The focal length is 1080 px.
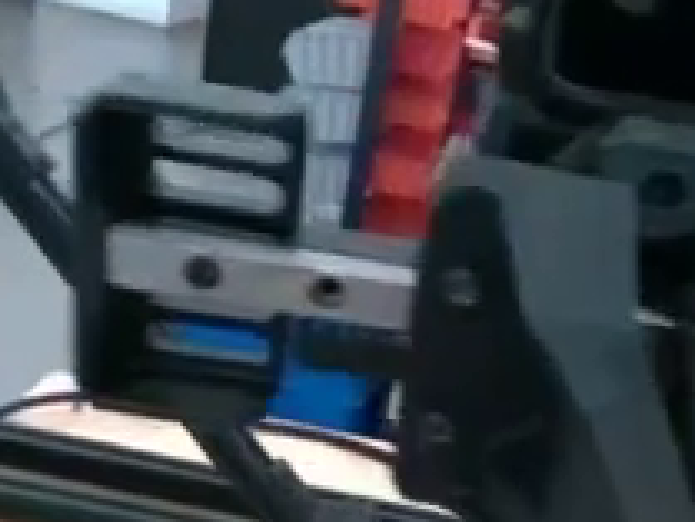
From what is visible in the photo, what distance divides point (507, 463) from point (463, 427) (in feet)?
0.04

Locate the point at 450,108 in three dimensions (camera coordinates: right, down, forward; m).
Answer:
(0.232, -0.329, 2.368)

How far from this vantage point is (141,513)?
611 mm

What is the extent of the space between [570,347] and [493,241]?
0.02 m

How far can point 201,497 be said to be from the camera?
632 millimetres

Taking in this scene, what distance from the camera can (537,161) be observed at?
0.19 m

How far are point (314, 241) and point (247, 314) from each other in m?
0.02

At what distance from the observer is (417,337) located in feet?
0.56

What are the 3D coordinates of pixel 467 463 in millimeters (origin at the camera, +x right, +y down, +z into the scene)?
(19, 33, 170)

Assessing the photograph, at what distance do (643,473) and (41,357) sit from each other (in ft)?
8.48

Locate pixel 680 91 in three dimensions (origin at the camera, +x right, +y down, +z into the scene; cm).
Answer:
(5.9, -3.0, 18.6)

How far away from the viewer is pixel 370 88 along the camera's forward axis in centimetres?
258.6

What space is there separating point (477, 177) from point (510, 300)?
1.9 cm

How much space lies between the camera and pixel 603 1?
0.587 ft

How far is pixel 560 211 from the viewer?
0.514 ft

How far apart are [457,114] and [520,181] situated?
2224 millimetres

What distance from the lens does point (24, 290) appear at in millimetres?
2980

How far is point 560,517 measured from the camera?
137 millimetres
